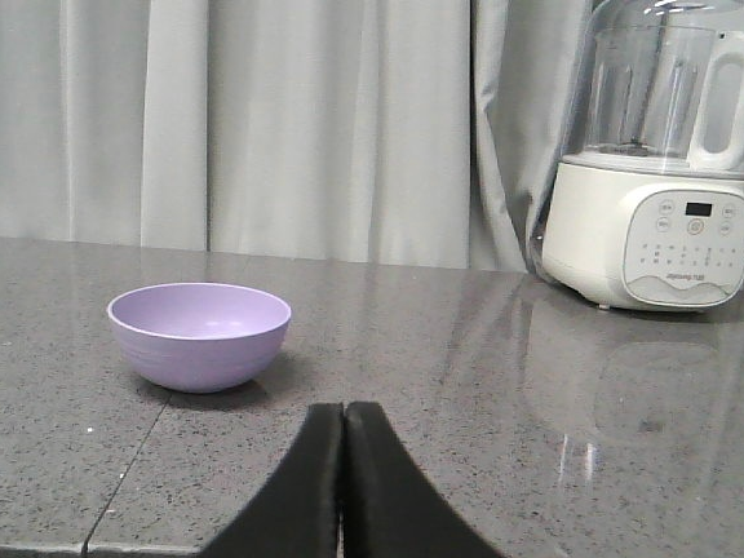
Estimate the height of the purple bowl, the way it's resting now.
around 60 millimetres
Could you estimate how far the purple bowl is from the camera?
around 427 millimetres
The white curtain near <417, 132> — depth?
around 907 millimetres
